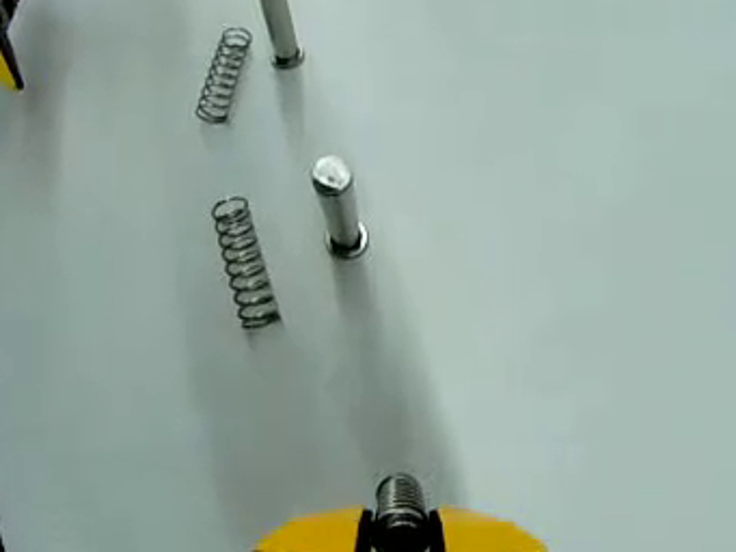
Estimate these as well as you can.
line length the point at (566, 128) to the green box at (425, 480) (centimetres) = can't see any green box
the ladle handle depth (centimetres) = not in view
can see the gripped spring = 1
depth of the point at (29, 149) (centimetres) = 20
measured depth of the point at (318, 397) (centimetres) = 17
